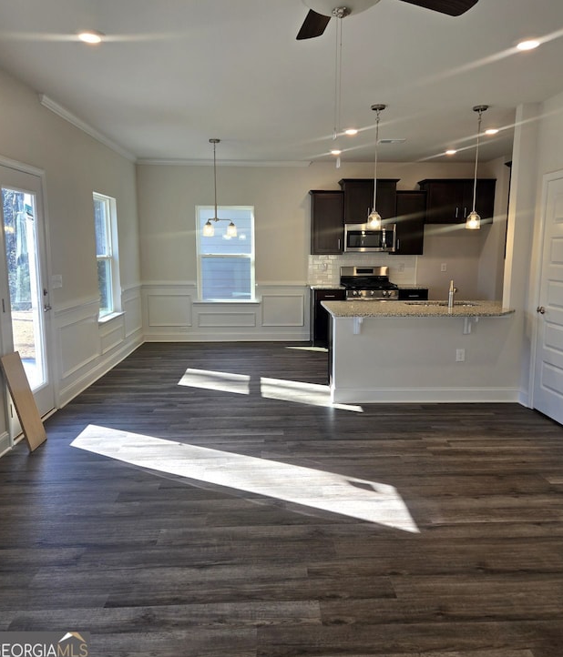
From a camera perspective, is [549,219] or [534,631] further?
[549,219]

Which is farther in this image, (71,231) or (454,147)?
(454,147)

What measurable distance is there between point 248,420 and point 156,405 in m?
1.00

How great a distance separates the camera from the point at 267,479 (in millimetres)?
2998

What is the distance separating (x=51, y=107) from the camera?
406 centimetres

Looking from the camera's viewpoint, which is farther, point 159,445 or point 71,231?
point 71,231

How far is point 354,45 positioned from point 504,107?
2.07 metres

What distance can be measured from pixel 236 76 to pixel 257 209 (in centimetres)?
373

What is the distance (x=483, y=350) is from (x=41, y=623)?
403cm

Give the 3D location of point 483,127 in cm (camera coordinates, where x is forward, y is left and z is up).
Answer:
(500, -216, 215)

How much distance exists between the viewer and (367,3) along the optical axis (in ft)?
6.06

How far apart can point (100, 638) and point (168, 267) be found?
604cm

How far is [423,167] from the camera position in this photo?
7146 mm

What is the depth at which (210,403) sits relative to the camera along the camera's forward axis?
446 cm

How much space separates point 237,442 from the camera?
3.55m

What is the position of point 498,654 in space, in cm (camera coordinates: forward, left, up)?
(171, -79, -119)

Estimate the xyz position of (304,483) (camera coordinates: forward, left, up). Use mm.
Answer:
(2947, -146, -976)

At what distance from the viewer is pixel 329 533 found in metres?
2.44

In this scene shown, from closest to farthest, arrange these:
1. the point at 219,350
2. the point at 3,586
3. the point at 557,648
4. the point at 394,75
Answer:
the point at 557,648 → the point at 3,586 → the point at 394,75 → the point at 219,350

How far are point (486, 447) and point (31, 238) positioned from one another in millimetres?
3956

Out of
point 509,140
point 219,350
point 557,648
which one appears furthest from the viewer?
point 219,350

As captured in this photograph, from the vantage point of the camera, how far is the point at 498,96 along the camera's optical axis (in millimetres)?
3924

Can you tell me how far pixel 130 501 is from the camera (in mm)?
2733
